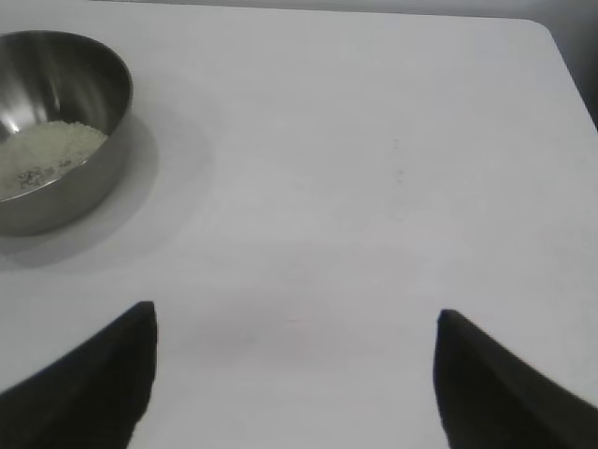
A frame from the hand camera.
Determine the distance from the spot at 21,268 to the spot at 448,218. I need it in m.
0.347
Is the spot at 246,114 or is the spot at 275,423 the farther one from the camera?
spot at 246,114
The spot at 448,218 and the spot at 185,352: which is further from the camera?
spot at 448,218
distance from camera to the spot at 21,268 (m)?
0.379
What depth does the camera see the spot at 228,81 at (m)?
0.525
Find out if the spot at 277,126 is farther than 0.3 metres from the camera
Yes.
